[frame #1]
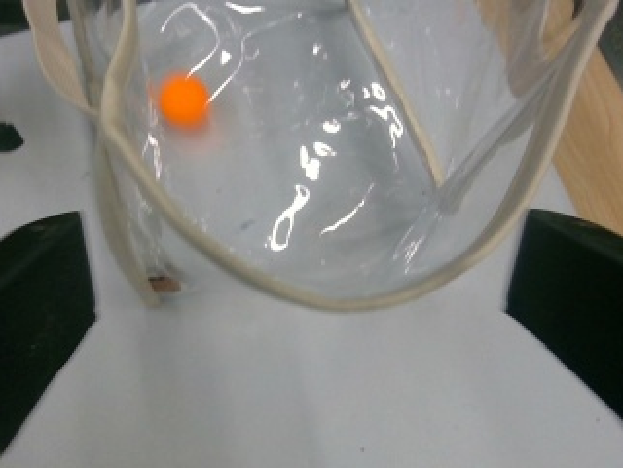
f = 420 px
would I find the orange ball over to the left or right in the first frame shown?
Left
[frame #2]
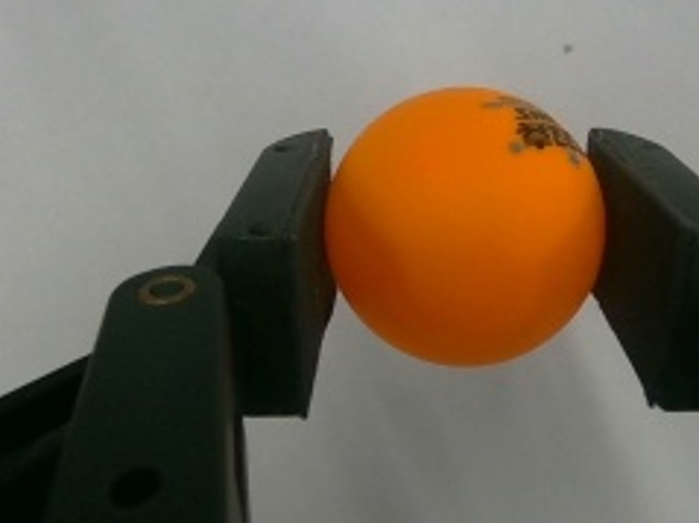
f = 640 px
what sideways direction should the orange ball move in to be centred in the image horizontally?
Left
